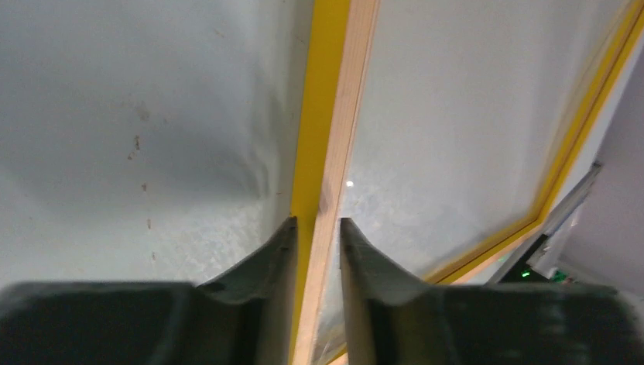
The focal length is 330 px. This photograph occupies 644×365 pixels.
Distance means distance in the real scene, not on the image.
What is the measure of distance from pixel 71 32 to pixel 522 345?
11.4 centimetres

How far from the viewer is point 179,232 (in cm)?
13.2

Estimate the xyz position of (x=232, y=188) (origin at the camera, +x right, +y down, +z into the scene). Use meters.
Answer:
(-0.037, 0.003, 0.138)

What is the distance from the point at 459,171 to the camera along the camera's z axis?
0.26 m

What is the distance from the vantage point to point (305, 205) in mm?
154

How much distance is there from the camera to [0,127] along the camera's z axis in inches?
3.36

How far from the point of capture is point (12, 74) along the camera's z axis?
0.271 feet

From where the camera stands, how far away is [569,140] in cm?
43.6

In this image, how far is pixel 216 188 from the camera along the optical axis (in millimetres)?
134

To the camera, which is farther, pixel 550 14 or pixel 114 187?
pixel 550 14

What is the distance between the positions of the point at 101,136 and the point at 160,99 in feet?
0.07

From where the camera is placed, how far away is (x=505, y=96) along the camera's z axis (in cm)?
26.0

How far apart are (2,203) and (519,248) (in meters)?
0.60

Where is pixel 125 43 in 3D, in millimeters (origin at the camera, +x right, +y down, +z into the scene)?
(-56, -40, 94)

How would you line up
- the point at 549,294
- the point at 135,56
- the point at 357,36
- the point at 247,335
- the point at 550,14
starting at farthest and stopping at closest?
the point at 550,14, the point at 357,36, the point at 135,56, the point at 247,335, the point at 549,294

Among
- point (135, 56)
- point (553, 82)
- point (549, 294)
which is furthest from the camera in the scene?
point (553, 82)

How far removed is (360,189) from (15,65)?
150 millimetres

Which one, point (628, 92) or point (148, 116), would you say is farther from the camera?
point (628, 92)

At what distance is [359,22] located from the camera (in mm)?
125

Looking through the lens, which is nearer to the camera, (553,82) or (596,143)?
(553,82)

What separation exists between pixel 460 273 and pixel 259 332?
34.6 cm

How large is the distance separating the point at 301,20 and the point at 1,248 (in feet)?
0.40

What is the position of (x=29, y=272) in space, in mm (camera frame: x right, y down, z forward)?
(-92, 28, 104)
